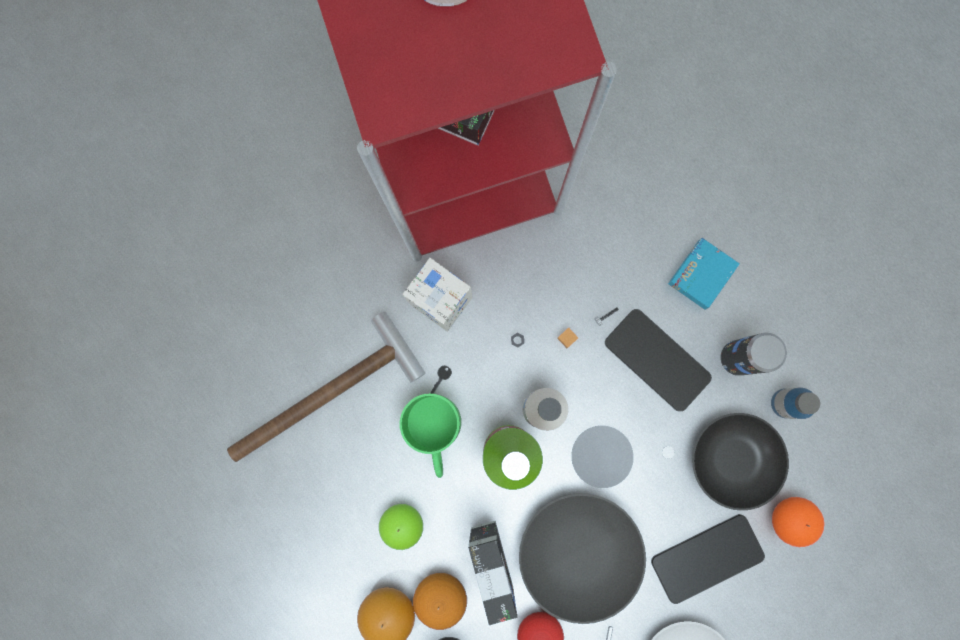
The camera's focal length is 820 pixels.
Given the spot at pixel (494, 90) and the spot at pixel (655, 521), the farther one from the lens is the spot at pixel (655, 521).
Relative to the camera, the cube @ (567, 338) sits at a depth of 120 centimeters.
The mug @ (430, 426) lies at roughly 121 centimeters from the camera.
